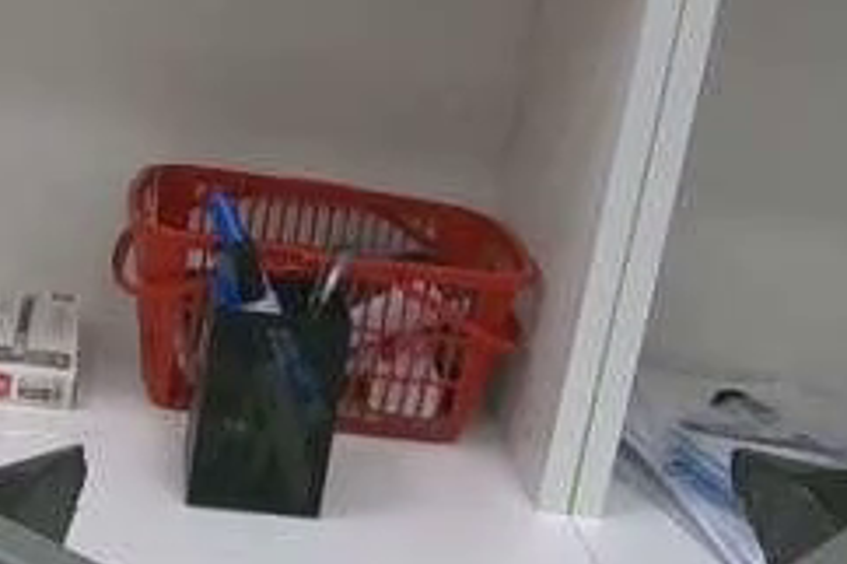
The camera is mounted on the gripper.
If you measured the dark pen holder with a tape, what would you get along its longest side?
11.3 cm
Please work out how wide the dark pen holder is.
6.3 cm
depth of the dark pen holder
65.0 cm
